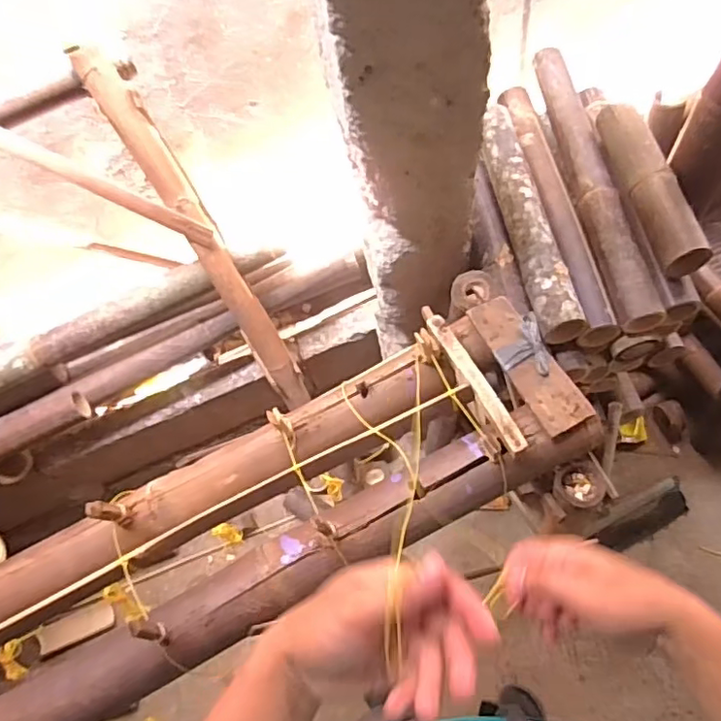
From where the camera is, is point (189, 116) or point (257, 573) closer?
point (257, 573)

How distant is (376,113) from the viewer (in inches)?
27.06

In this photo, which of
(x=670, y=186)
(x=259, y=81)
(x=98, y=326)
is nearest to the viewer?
(x=670, y=186)

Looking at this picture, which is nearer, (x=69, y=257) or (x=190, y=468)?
(x=190, y=468)

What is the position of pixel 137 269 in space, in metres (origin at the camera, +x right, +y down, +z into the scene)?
(-0.596, -0.246, 1.709)

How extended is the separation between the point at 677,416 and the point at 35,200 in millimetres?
1690

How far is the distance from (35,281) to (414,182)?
1250mm

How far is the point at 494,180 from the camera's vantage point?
0.976 meters

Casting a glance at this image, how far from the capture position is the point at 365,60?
2.058 feet

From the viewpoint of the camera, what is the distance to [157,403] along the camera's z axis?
1.420 m

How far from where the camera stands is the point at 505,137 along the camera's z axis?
99.3cm

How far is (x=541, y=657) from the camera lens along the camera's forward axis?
1.302 meters

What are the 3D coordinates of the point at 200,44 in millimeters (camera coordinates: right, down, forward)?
(-316, -647, 1278)

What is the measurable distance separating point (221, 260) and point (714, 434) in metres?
1.286

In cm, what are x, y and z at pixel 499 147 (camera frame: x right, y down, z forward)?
(24.2, -36.0, 98.7)

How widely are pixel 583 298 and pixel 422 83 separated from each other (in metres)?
0.406

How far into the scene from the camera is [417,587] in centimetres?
35.6

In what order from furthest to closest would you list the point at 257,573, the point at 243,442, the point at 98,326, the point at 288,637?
the point at 98,326 → the point at 243,442 → the point at 257,573 → the point at 288,637

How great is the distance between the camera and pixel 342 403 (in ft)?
2.202

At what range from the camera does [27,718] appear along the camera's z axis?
585 mm

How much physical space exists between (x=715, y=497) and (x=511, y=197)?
41.52 inches

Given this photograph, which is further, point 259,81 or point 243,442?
point 259,81

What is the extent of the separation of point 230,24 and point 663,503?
4.930 feet
